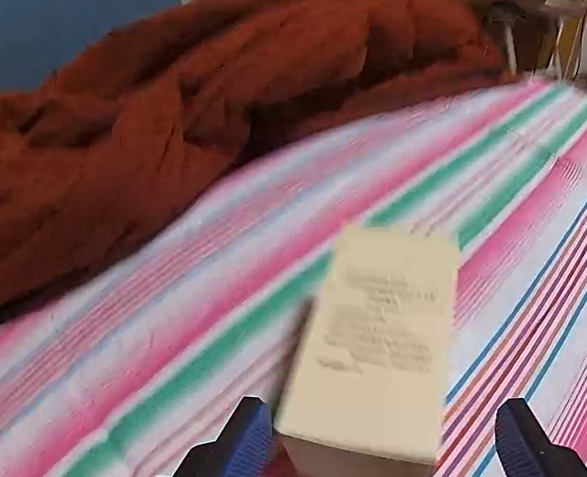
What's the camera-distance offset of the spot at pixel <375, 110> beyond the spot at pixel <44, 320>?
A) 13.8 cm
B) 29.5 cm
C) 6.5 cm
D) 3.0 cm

A

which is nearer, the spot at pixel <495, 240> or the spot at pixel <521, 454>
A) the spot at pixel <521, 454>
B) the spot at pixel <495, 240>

A

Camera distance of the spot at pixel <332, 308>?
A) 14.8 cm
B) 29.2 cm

A

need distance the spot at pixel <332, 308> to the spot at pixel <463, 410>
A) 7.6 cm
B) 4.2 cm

A

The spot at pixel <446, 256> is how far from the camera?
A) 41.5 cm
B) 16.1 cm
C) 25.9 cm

B

